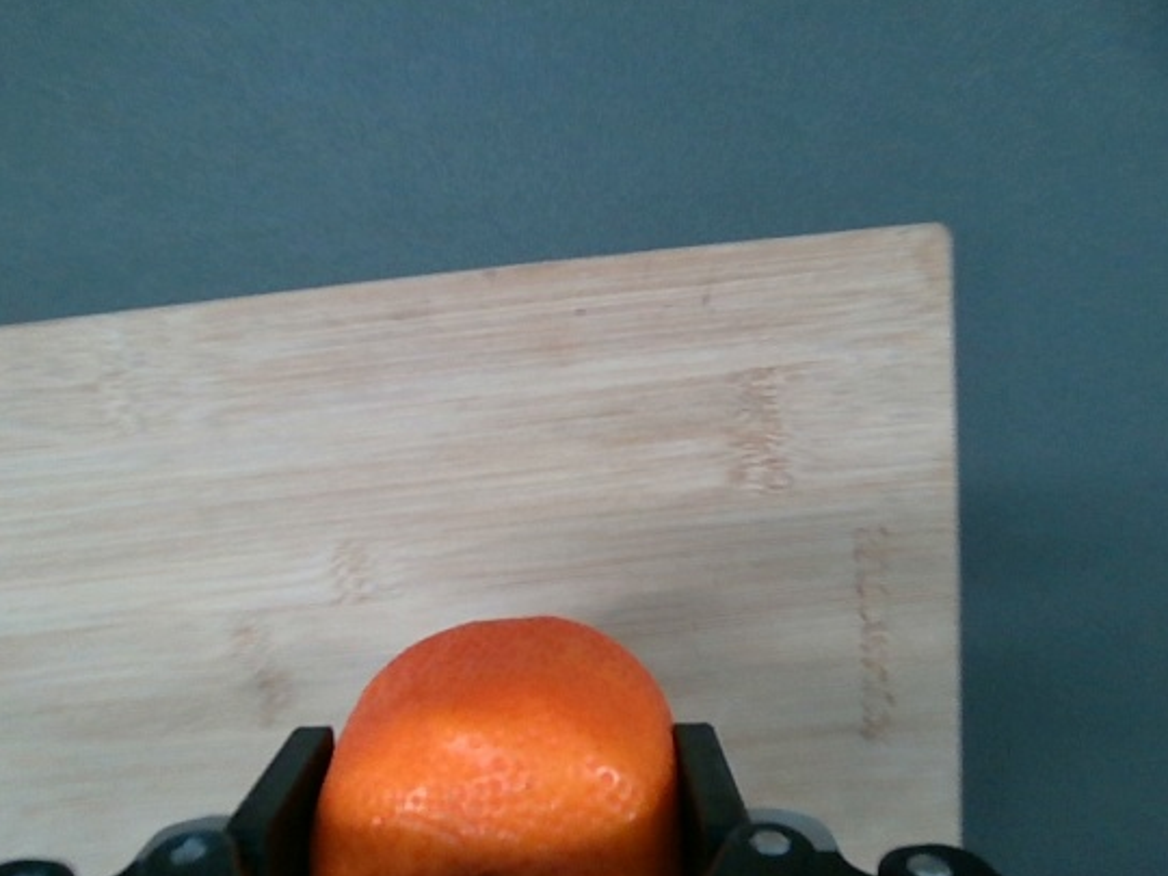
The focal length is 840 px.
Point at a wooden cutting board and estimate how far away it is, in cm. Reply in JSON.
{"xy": [154, 531], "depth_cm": 24.9}
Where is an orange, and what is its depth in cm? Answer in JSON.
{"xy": [496, 851], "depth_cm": 12.2}
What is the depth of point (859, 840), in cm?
26.8
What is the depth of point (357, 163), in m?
0.240
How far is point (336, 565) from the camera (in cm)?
25.0
